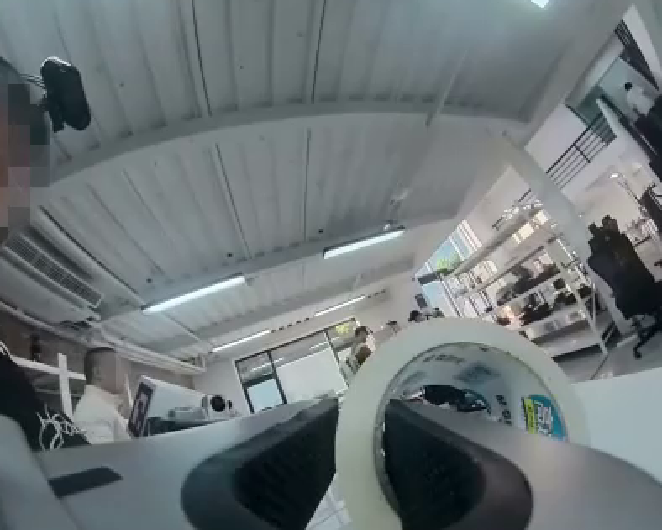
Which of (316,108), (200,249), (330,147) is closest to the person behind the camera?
(316,108)

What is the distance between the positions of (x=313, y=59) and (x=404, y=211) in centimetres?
255.9

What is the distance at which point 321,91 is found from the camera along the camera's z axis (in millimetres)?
1653

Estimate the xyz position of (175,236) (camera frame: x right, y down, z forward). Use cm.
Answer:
(-153.0, -28.7, 233.8)

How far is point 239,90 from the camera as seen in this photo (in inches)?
57.13

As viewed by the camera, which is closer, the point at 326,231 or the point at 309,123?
the point at 309,123

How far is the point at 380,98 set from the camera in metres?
1.841

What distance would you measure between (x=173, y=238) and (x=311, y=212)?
57.95 inches

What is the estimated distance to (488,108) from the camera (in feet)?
7.254

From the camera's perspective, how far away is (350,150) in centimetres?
226.2

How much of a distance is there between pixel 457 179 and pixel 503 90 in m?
1.454

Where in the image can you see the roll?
[457, 367]

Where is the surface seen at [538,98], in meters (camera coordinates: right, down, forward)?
(2.310, -1.974, 2.054)

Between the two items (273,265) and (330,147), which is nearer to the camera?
(330,147)

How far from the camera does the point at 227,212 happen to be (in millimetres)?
2385

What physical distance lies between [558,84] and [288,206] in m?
3.342

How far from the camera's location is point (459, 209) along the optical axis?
3984mm

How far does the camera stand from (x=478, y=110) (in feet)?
7.029
